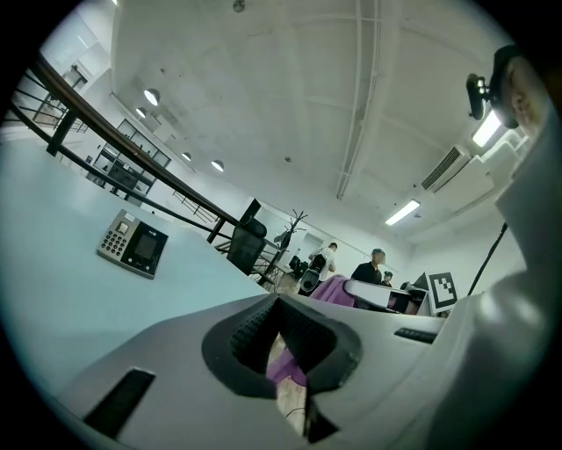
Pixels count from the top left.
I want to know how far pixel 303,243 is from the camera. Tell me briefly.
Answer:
Estimated at 5.40 metres.
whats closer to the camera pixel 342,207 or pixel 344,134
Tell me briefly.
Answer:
Pixel 344,134, I think.
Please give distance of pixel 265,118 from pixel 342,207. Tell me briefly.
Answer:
Looks like 3.34 metres.
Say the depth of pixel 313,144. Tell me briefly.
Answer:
Roughly 2.99 metres from the viewpoint.
